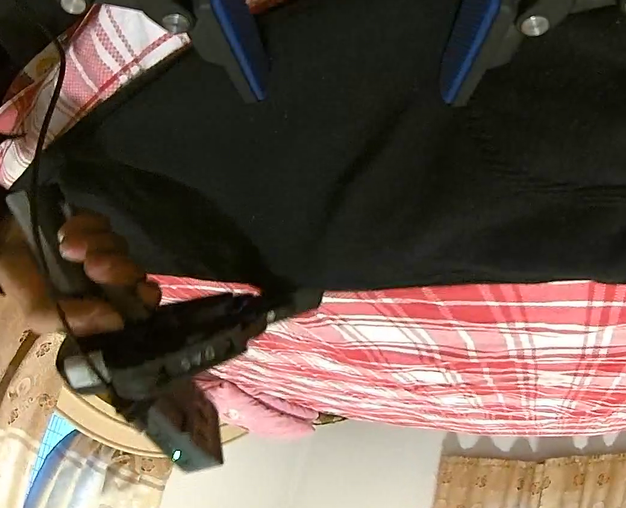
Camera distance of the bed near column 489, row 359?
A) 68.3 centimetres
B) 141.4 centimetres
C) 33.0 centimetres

C) 33.0 centimetres

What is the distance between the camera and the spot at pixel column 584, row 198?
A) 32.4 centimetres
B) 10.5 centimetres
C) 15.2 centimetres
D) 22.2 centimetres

B) 10.5 centimetres

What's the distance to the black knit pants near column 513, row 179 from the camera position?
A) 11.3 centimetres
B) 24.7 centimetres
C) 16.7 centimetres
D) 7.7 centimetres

A) 11.3 centimetres

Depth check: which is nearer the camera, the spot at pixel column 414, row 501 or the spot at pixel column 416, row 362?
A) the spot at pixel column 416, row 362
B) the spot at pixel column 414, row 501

A) the spot at pixel column 416, row 362

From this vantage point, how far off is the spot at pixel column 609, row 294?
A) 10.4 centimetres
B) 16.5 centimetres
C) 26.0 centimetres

B) 16.5 centimetres

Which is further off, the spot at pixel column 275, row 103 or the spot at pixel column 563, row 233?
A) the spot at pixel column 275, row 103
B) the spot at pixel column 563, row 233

A) the spot at pixel column 275, row 103

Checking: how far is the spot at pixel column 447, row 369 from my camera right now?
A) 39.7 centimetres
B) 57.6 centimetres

A) 39.7 centimetres

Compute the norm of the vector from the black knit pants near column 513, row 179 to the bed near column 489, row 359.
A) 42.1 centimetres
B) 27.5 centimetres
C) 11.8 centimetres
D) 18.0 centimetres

B) 27.5 centimetres

